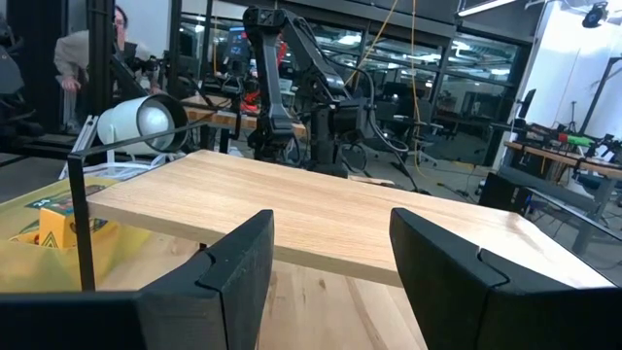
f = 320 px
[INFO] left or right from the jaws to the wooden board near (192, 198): left
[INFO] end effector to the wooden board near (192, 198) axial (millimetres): 148
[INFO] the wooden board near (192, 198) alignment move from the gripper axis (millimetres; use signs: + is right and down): [-109, 58]
